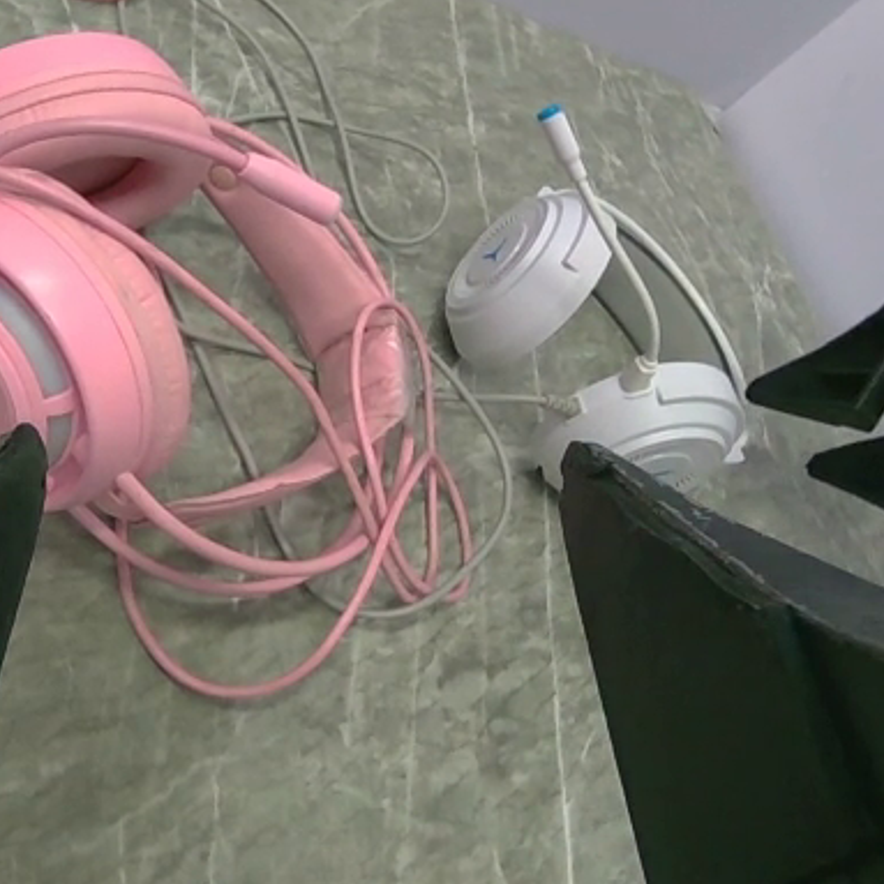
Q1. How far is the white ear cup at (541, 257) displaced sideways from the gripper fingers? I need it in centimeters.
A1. Right 9.5 cm

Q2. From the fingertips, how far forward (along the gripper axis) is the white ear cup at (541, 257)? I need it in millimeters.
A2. 209 mm

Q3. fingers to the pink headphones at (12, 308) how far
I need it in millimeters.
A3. 117 mm

